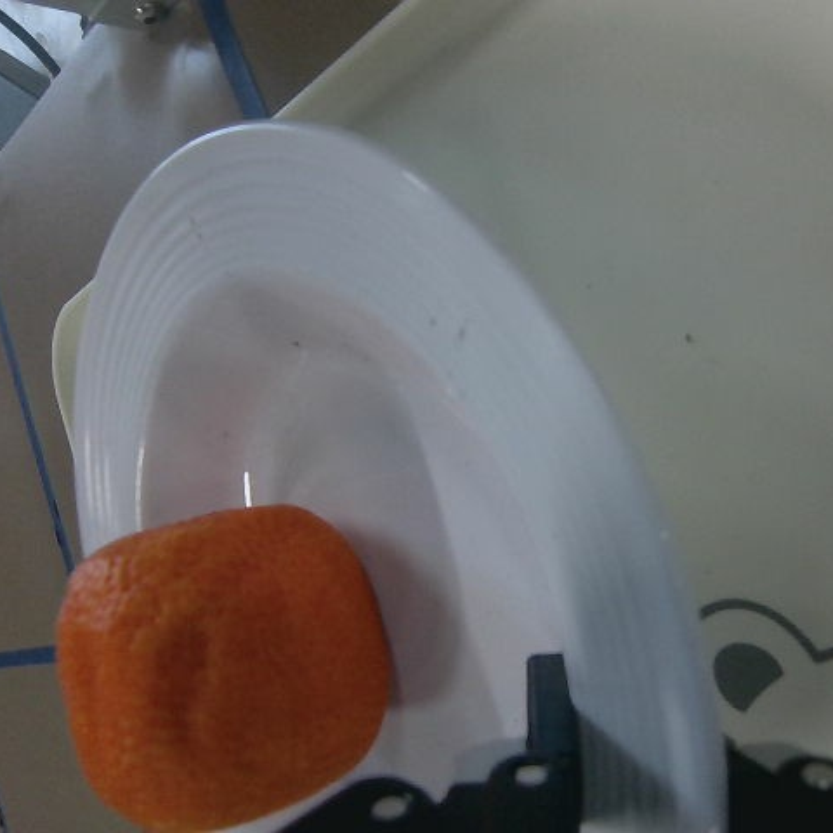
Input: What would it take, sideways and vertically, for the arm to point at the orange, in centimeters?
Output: 8.1 centimeters to the left and 0.2 centimeters up
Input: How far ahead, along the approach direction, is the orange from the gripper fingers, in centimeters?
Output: about 2.6 centimeters
